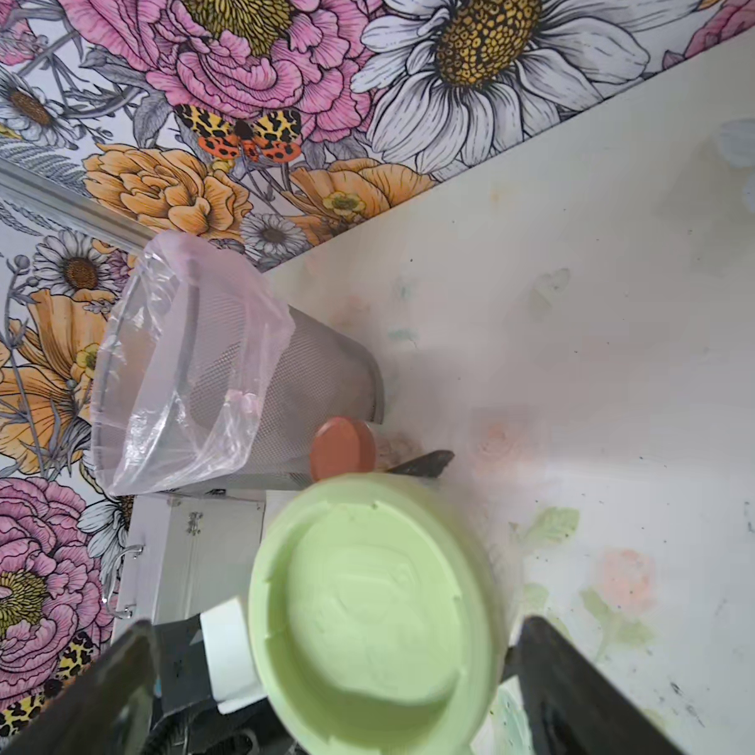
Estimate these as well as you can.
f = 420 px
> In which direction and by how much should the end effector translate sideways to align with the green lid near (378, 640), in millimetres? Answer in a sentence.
The left/right displacement of the green lid near (378, 640) relative to the tool tip is 12 millimetres right.
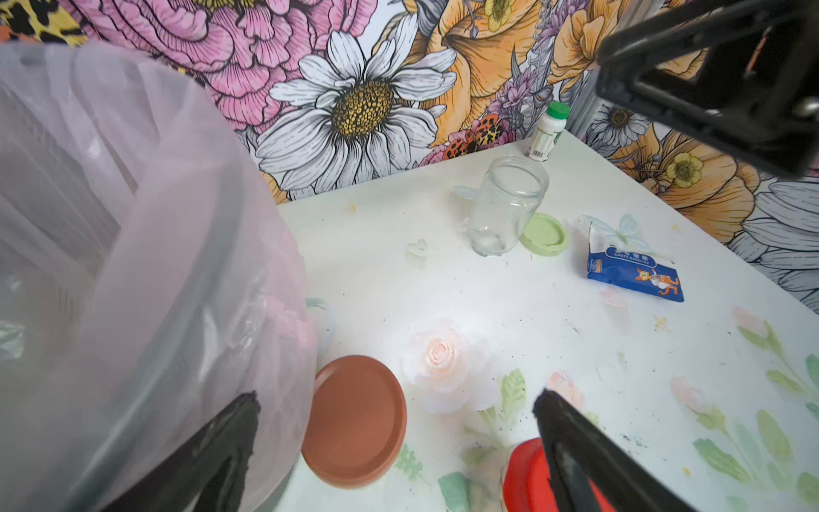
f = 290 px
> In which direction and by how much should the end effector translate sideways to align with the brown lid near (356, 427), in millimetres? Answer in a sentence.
The left/right displacement of the brown lid near (356, 427) relative to the tool tip is 32 millimetres left.
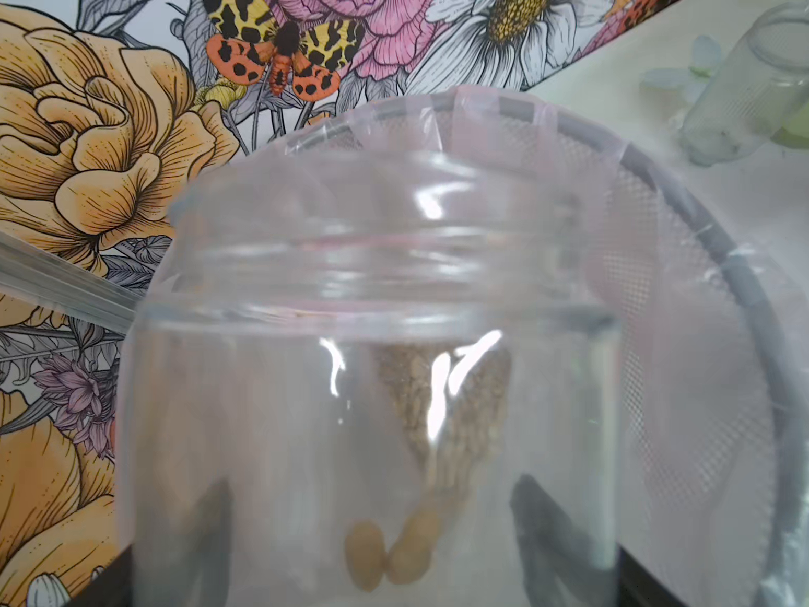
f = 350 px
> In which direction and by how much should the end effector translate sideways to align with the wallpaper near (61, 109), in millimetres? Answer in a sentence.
The left/right displacement of the wallpaper near (61, 109) relative to the tool tip is 268 millimetres left.
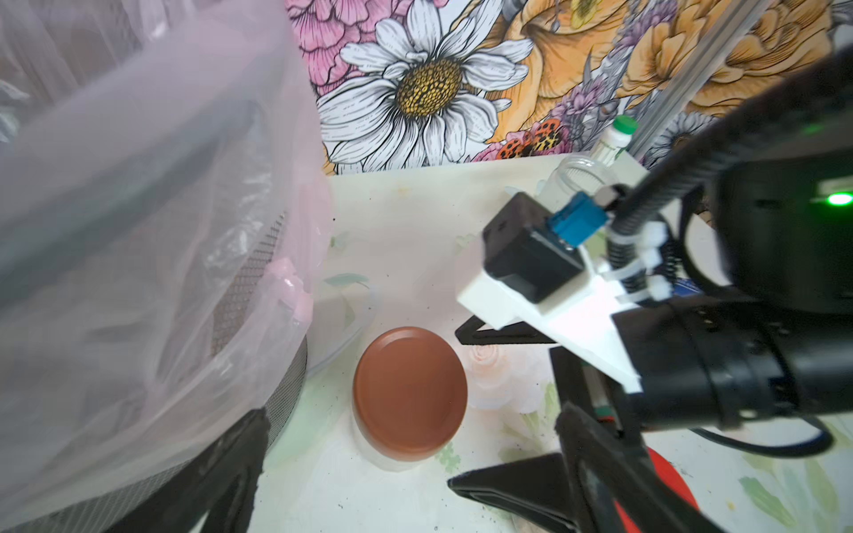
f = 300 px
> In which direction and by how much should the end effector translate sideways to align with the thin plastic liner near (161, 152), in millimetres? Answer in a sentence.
The left/right displacement of the thin plastic liner near (161, 152) relative to the tool tip is 49 millimetres left.
